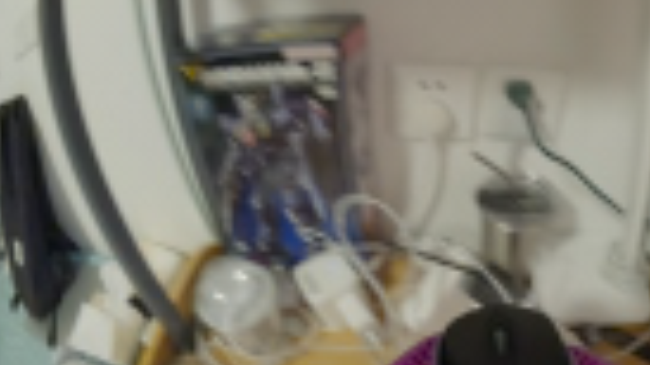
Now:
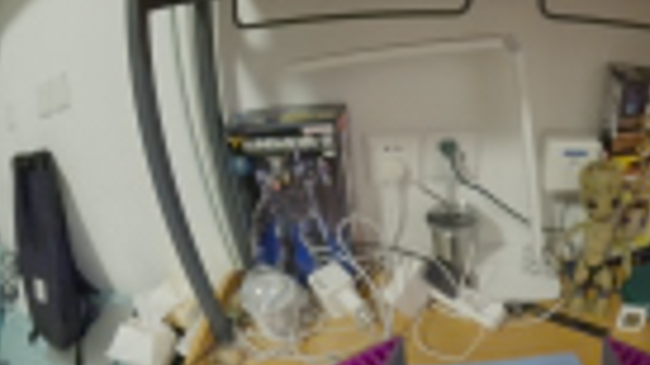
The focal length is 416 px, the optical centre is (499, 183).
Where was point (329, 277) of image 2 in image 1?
[326, 274]
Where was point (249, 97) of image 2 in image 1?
[223, 6]
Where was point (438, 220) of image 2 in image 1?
[494, 201]
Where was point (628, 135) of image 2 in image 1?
out of view
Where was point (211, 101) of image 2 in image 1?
[169, 13]
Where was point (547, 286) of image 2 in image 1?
[637, 306]
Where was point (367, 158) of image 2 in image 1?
[392, 99]
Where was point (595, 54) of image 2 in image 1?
out of view
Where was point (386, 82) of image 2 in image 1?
out of view
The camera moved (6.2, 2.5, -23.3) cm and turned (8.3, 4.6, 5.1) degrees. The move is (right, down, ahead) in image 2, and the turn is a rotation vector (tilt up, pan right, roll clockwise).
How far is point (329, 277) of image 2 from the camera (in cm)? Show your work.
Match in image 1: (326, 274)
Lens distortion: too large to triangulate
Estimated depth ≈ 62.0 cm
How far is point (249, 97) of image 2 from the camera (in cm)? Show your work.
Match in image 1: (223, 6)
Lens distortion: too large to triangulate
Estimated depth ≈ 58.1 cm
